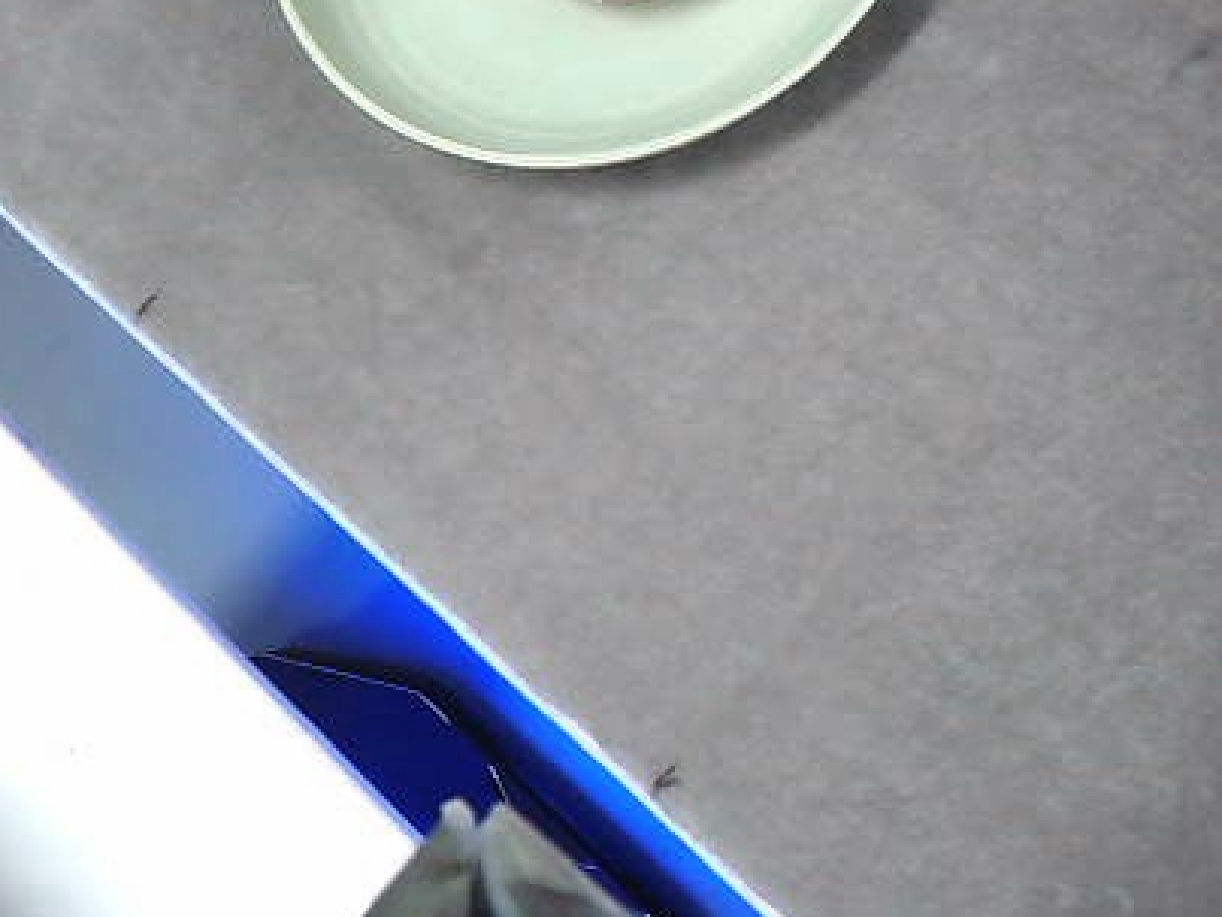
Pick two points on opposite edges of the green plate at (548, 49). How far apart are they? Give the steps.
True size ≈ 17.4 cm
Edges: (288, 18), (857, 18)
Size in the image = 857 - 288 = 569 px
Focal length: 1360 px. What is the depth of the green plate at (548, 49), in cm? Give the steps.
Depth = focal length · true size / size in the image = 1360 · 17.4 / 569 = 41.6 cm
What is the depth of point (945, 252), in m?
0.384
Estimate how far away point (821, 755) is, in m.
0.364
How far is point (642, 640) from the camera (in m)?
0.381
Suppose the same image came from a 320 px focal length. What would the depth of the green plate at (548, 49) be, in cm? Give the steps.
Depth = focal length · true size / size in the image = 320 · 17.4 / 569 = 9.8 cm
